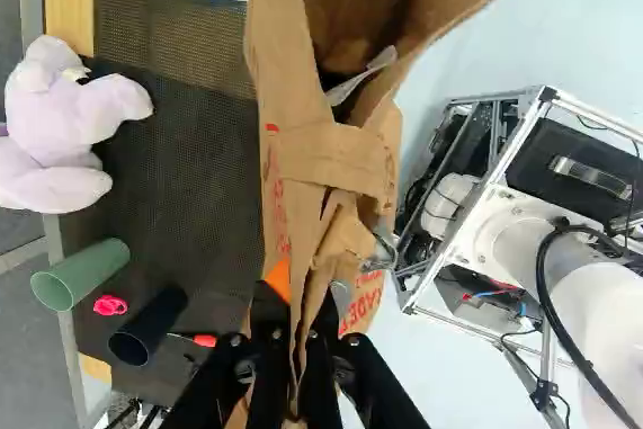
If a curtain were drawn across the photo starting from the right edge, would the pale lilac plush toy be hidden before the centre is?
no
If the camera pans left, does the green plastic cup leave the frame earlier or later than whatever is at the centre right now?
later
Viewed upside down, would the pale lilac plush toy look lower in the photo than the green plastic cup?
yes
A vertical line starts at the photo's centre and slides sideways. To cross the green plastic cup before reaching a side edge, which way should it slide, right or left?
left
